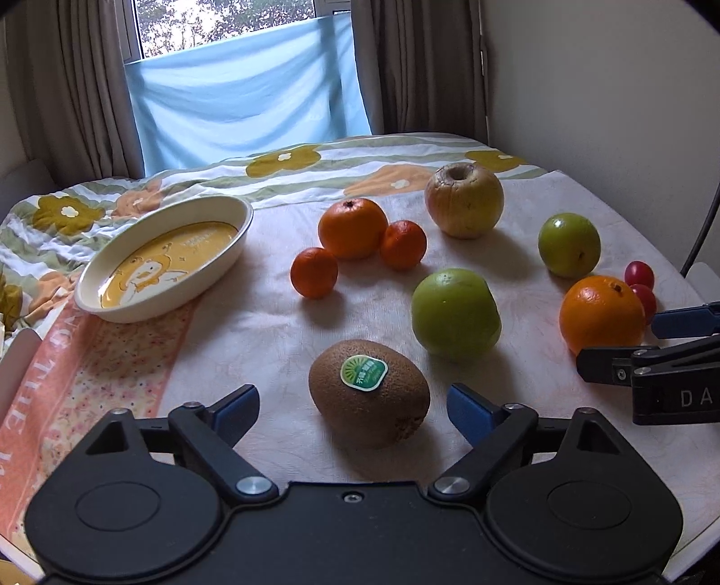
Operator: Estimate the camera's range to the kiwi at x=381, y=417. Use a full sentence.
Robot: The z-distance from the camera to the kiwi at x=381, y=417 is 141 millimeters.
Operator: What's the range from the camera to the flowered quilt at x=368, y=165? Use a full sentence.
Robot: The camera sees the flowered quilt at x=368, y=165 at a depth of 954 millimeters.
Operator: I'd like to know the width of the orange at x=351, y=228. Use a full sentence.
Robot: The width across the orange at x=351, y=228 works out to 54 millimeters.
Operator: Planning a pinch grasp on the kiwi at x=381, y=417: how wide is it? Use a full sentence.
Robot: To fit around the kiwi at x=381, y=417, the fingers should spread 50 millimeters.
